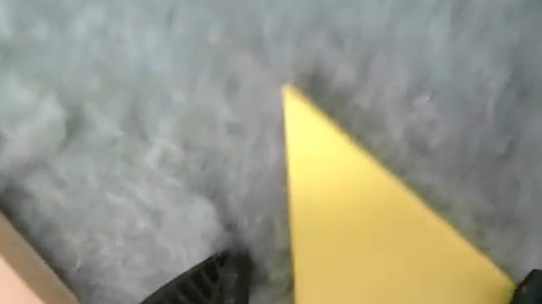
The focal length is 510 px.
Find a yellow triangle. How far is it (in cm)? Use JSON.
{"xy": [394, 288], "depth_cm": 11.2}
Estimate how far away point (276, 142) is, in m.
0.107
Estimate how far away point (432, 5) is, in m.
0.098
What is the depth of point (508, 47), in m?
0.102
